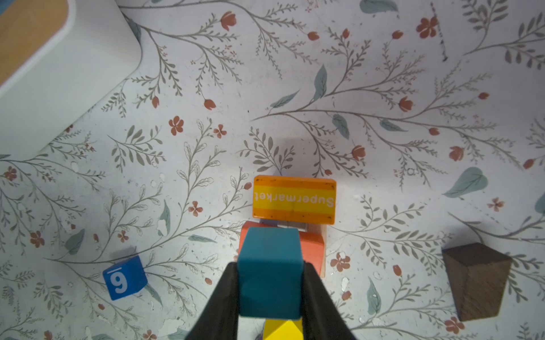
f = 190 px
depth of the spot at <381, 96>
16.3 cm
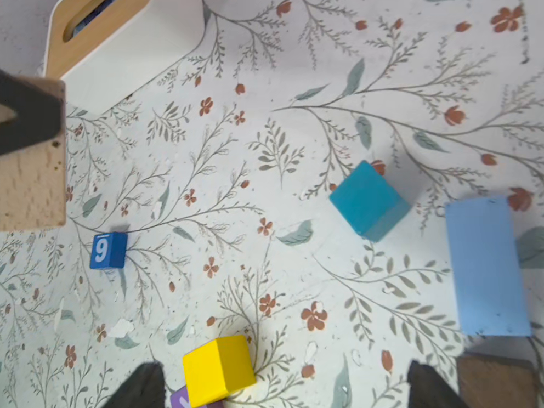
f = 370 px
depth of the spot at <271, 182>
27.2 cm
